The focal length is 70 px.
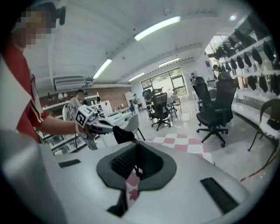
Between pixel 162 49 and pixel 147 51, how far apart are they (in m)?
0.756

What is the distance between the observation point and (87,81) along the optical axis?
2.619 metres

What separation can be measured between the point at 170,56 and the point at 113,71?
10.044 ft

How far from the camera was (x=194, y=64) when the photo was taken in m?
3.155

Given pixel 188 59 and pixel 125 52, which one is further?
pixel 188 59

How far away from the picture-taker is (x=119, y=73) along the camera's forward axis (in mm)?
3496

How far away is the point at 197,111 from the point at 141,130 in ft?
7.344

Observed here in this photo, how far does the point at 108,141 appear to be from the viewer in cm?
209.2

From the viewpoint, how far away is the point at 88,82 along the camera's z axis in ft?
8.780

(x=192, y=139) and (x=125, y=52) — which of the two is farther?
(x=125, y=52)

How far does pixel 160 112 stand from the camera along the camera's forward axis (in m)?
1.761

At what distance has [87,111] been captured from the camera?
0.842 feet

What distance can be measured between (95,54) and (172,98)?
3400 mm

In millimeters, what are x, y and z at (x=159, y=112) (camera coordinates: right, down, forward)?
(550, 83, 1775)

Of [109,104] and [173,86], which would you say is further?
[173,86]

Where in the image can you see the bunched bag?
(123, 133)

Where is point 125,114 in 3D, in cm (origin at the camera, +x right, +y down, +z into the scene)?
(-35.8, 12.3, 168.0)

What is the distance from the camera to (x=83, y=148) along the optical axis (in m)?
1.834
